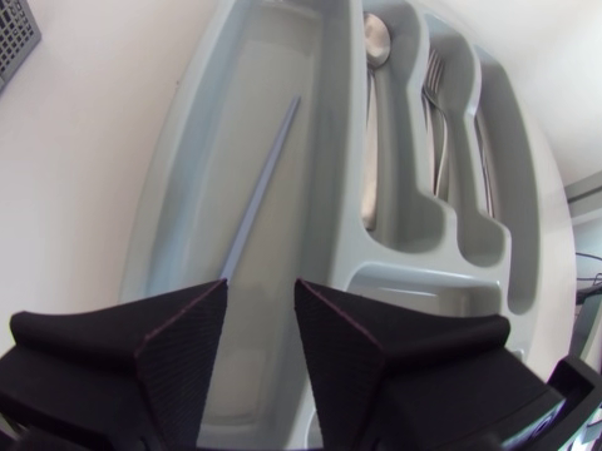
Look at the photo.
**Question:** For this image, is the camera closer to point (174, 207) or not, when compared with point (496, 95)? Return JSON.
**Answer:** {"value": true}

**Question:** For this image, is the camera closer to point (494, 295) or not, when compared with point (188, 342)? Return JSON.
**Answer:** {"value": false}

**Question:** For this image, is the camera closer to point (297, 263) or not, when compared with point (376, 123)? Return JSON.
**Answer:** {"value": true}

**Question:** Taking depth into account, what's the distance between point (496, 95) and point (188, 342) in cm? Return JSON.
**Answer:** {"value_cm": 32.7}

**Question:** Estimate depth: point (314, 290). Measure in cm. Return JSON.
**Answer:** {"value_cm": 8.5}

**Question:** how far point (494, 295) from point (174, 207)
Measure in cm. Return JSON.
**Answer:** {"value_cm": 20.2}

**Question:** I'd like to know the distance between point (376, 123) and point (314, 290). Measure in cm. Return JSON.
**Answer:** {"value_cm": 16.1}

